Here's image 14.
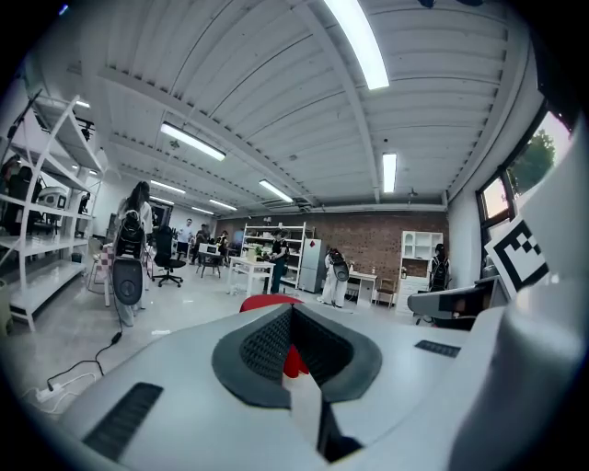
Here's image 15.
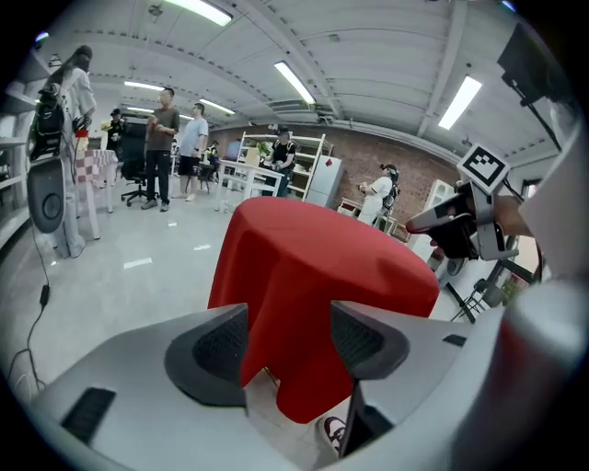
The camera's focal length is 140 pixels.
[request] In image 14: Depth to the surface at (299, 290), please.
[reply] approx. 382 centimeters
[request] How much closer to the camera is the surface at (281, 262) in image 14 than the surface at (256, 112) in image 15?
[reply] 62 centimeters
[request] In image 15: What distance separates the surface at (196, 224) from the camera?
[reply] approx. 145 centimeters
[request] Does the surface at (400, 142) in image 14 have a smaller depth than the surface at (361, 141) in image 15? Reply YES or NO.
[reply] YES
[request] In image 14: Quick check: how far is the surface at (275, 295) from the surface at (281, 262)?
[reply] approx. 184 centimeters
